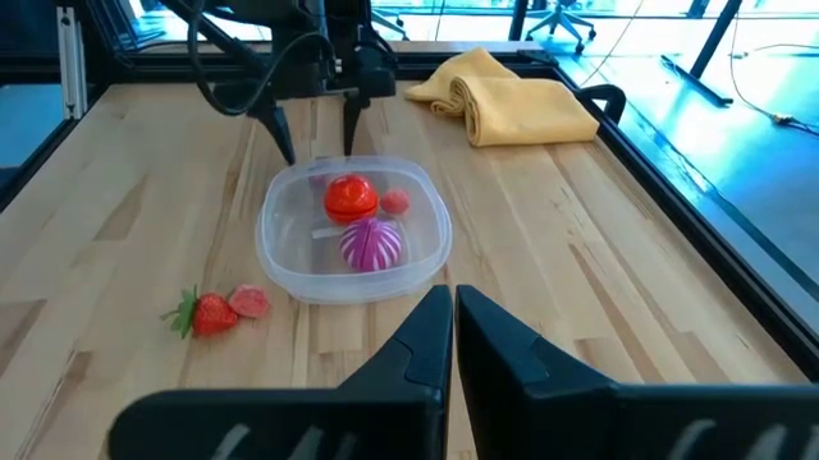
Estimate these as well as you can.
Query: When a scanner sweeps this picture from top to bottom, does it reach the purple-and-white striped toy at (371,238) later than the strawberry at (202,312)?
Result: No.
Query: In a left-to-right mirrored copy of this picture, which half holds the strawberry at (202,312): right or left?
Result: Right.
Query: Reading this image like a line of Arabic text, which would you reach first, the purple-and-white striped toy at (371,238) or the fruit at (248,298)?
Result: The purple-and-white striped toy.
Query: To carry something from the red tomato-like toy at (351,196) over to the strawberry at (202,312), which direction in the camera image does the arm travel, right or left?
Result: Left.
